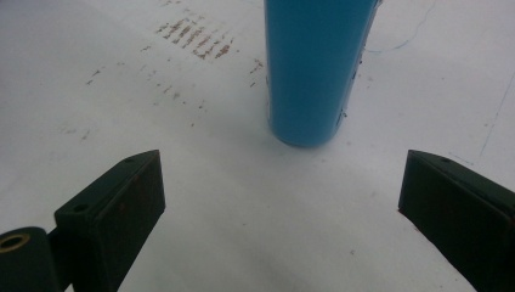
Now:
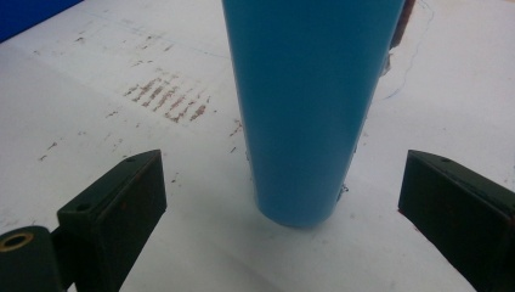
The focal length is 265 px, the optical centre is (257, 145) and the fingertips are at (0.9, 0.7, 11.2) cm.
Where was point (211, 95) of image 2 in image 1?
[235, 36]
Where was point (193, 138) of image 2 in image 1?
[218, 72]
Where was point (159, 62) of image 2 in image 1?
[187, 3]
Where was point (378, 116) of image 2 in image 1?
[385, 64]
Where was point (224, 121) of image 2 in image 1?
[245, 59]
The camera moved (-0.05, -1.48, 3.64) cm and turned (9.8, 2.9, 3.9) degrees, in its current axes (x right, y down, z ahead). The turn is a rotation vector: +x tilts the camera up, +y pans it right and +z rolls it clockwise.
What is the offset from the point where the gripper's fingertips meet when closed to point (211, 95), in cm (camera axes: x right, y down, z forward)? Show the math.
Match in image 1: (235, 36)
Lens distortion: small
With the camera's turn undone = (235, 36) rotated by (-9.8, -2.9, -3.9) degrees = (217, 88)
Disparity in y = 88 - 95 = -7 px, too small to triangulate
Depth ≈ 24.2 cm
Right of the camera = (x - centre x) · depth / focal length = (211 - 257) · 24.2 / 265 = -4.2 cm
Down from the camera = (y - centre y) · depth / focal length = (95 - 145) · 24.2 / 265 = -4.6 cm
Offset = (right, down, depth) - fingertips = (-4.2, -4.6, 24.2) - (0.9, 0.7, 11.2) = (-5.1, -5.3, 13.0) cm
Would the fingertips close on that exact spot? no
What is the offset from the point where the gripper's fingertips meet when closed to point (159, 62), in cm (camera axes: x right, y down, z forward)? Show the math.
Match in image 1: (187, 3)
Lens distortion: small
With the camera's turn undone = (187, 3) rotated by (-9.8, -2.9, -3.9) degrees = (170, 60)
Disparity in x = 170 - 159 = 11 px
Pixels from centre = 170 - 257 = -87 px
Depth = (focal length · move right - pixels from centre · move ahead) / disparity = (265 · (-0.05) - (-87) · 3.64) / 11 = (-13.25 - (-316.68)) / 11 = 303.43 / 11 = 27.6 cm
Right of the camera = (x - centre x) · depth / focal length = (159 - 257) · 27.6 / 265 = -10.2 cm
Down from the camera = (y - centre y) · depth / focal length = (62 - 145) · 27.6 / 265 = -8.6 cm
Offset = (right, down, depth) - fingertips = (-10.2, -8.6, 27.6) - (0.9, 0.7, 11.2) = (-11.1, -9.3, 16.4) cm
Would the fingertips close on that exact spot? no
